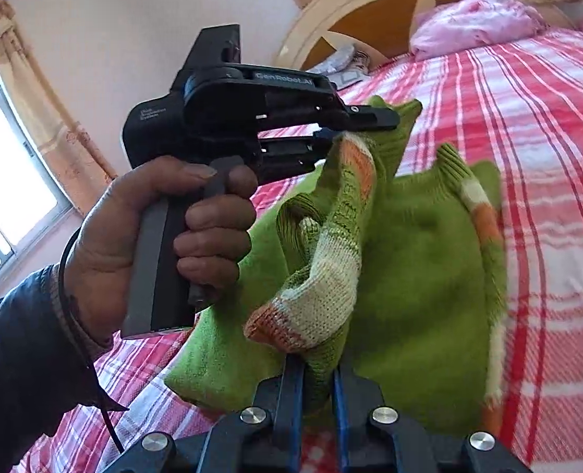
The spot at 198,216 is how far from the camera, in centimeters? about 16.4 centimeters
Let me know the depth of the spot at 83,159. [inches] about 54.0 inches
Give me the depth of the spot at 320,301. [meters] about 0.111 meters
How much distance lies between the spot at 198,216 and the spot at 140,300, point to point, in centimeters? about 5.3 centimeters
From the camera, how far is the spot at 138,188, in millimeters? about 160 millimeters
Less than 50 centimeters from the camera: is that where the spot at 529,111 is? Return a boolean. true
